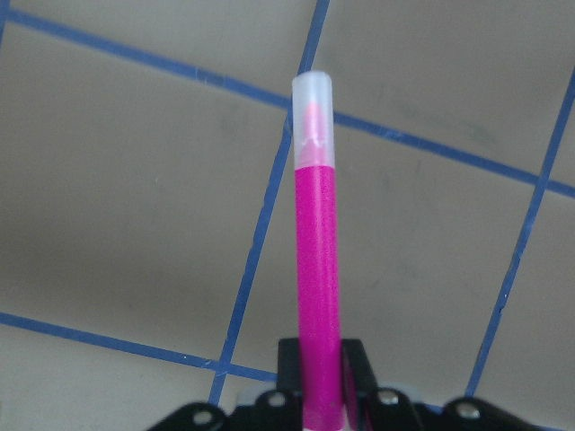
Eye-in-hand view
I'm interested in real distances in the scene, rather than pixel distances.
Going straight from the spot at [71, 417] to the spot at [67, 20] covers 13 inches.
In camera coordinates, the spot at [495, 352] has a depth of 16 inches.
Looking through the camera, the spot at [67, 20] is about 13 inches away.
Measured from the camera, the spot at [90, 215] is 14 inches away.
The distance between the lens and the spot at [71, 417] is 15 inches.
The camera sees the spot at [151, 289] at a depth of 14 inches.
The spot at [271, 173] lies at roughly 14 inches from the camera.
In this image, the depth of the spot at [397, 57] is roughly 14 inches.
